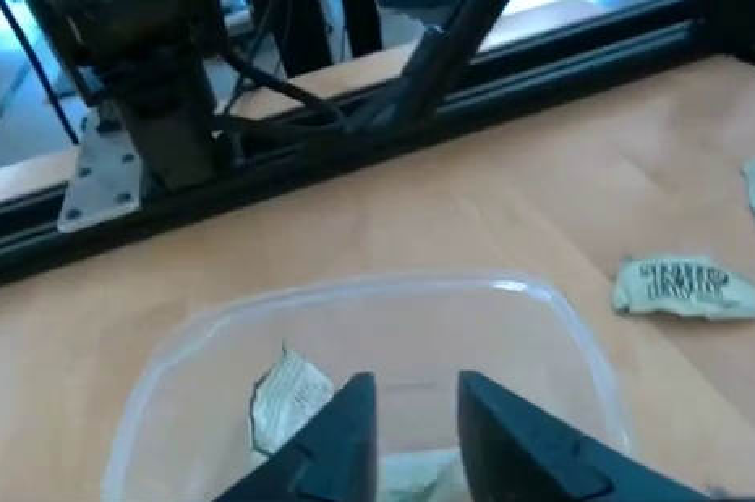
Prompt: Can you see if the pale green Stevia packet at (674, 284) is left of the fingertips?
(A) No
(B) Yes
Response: (A)

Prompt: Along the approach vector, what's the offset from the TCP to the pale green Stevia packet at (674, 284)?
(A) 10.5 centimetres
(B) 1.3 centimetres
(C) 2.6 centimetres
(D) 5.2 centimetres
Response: (A)

